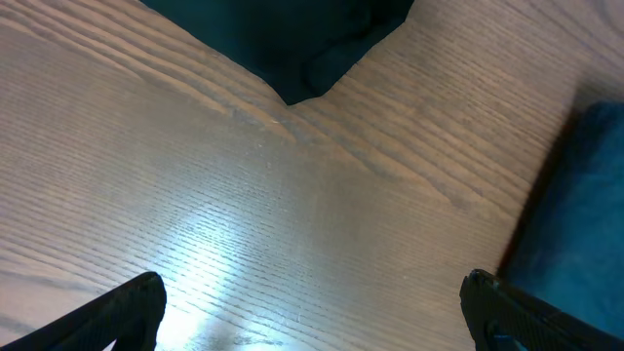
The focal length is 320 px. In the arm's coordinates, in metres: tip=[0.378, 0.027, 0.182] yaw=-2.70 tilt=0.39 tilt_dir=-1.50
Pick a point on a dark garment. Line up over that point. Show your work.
Dark garment: pixel (297, 40)
Spot straight below the gripper: (280, 193)
Gap right in the picture ≈ 0.010 m
Gap up in the picture ≈ 0.119 m
Picture right, in the arm's axes = (cos(yaw), sin(yaw)) = (cos(-2.70), sin(-2.70)) = (-0.904, -0.427)
Picture up, in the arm's axes = (-sin(yaw), cos(yaw)) = (0.427, -0.904)
Move = gap right × picture right + gap up × picture up = 0.010 × (-0.904, -0.427) + 0.119 × (0.427, -0.904) = (0.042, -0.112) m
Target = tip + move = (0.378, 0.027) + (0.042, -0.112) = (0.420, -0.085) m
Distance to move = √(0.042² + (-0.112)²) = 0.120 m
Lined up to begin with (within 0.02 m)? 0.120 ≥ 0.02, so no
